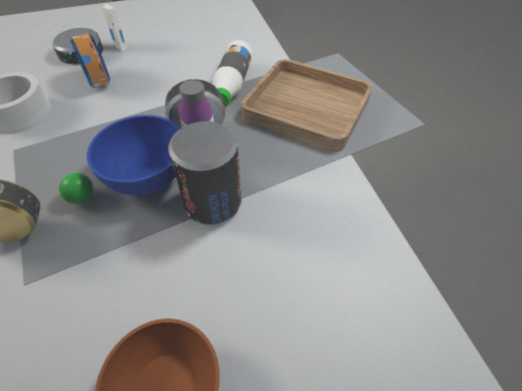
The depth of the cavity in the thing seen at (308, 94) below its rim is 20 millimetres.
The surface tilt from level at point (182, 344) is 52 deg.
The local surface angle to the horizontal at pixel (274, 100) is 0 deg.
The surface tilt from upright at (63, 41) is 90 deg.
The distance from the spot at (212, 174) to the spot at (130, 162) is 191 millimetres.
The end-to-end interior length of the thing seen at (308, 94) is 159 millimetres.
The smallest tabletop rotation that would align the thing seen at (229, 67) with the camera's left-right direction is 80 deg.
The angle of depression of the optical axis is 53 deg.
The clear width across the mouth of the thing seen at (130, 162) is 113 millimetres.
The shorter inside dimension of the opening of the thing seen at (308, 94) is 143 millimetres.
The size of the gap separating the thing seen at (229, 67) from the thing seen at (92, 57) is 176 millimetres.
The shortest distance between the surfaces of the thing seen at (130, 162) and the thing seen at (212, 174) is 9 millimetres.
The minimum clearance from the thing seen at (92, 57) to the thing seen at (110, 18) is 64 millimetres.
